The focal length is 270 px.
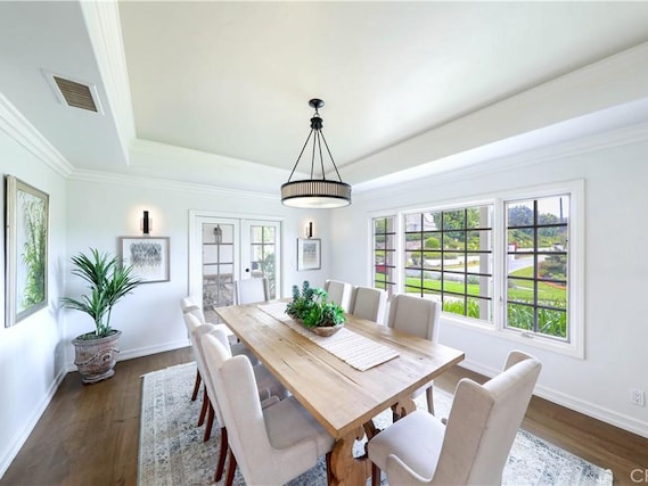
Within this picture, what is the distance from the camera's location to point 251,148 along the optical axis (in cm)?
342

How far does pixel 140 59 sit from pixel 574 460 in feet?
12.9

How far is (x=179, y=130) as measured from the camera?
2.93 meters

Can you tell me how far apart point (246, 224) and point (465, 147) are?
334 centimetres

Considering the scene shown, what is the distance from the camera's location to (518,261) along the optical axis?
2800mm

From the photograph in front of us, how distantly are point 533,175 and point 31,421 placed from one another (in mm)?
4922

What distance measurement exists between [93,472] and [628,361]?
396 cm

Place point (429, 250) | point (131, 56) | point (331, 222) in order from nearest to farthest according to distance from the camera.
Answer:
point (131, 56), point (429, 250), point (331, 222)

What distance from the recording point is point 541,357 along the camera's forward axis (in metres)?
2.56

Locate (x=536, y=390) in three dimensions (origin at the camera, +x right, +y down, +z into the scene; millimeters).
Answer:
(2076, 1436, 2554)

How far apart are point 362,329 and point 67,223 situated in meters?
3.59

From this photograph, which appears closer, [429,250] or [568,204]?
[568,204]

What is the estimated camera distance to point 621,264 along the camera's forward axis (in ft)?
6.92

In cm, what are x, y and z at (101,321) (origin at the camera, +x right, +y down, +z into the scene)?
(-267, 95, 341)

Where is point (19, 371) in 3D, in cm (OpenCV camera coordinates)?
(-231, 98, 218)

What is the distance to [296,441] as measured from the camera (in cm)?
136

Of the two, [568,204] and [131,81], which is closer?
[131,81]

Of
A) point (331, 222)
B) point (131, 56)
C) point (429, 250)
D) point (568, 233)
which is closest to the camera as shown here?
point (131, 56)

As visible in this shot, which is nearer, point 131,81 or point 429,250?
point 131,81

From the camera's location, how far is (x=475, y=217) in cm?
321

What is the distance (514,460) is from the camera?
5.84 feet

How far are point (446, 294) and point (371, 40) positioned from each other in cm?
301

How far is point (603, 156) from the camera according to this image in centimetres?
219
